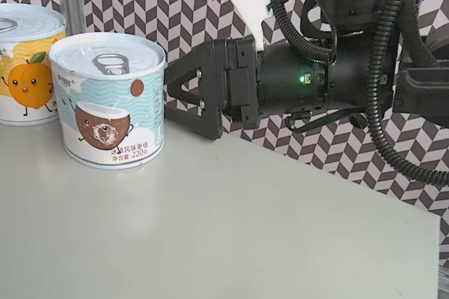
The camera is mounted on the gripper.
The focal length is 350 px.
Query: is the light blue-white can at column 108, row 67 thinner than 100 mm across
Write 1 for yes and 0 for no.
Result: 1
